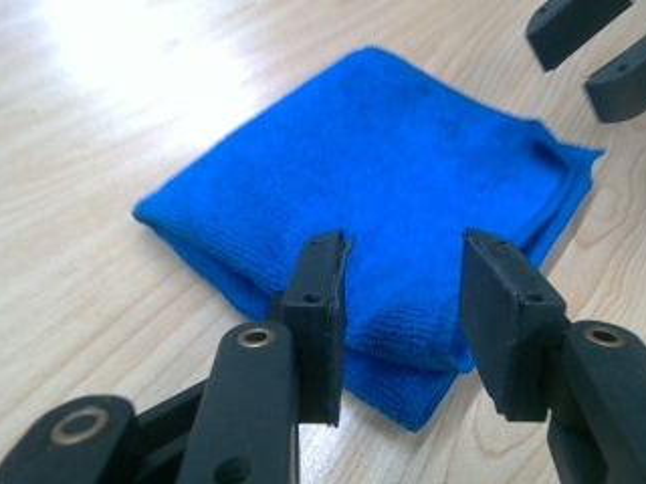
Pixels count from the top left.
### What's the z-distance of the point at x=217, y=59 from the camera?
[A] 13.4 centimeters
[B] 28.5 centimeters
[B] 28.5 centimeters

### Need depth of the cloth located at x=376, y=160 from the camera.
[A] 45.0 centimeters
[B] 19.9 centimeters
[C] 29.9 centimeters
[B] 19.9 centimeters

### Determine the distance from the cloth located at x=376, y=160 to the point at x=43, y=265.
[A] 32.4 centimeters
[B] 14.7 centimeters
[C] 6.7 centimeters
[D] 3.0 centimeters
[B] 14.7 centimeters

